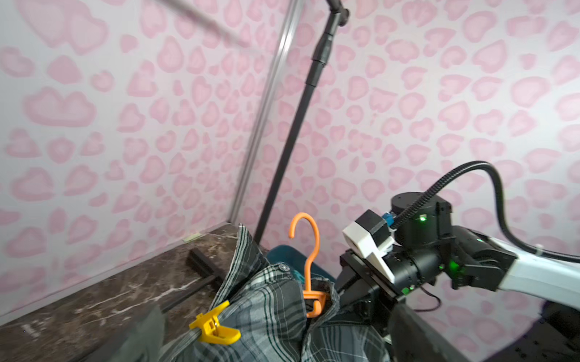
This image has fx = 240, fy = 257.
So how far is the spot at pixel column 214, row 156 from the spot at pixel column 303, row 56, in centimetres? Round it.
45 centimetres

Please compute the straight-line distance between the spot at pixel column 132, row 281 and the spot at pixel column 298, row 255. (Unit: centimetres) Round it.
51 centimetres

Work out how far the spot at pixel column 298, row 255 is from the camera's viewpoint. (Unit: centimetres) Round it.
87 centimetres

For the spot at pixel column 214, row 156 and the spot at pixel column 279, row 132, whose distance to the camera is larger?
the spot at pixel column 279, row 132

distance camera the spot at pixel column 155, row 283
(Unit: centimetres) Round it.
60 centimetres

